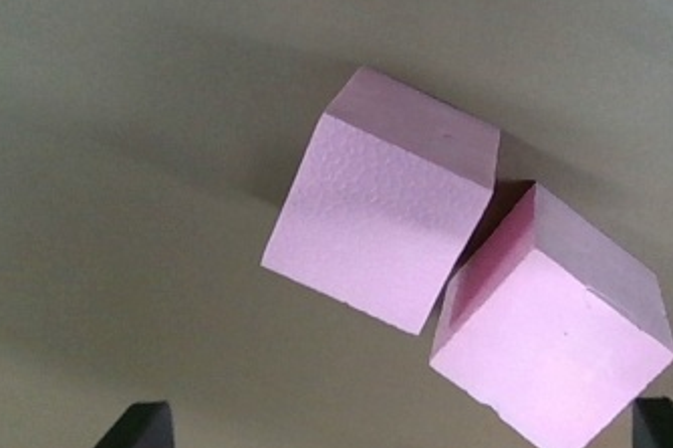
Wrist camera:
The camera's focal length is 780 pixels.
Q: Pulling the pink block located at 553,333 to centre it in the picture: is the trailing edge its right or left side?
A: right
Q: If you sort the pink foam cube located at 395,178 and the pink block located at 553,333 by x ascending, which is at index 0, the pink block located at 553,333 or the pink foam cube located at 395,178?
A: the pink foam cube
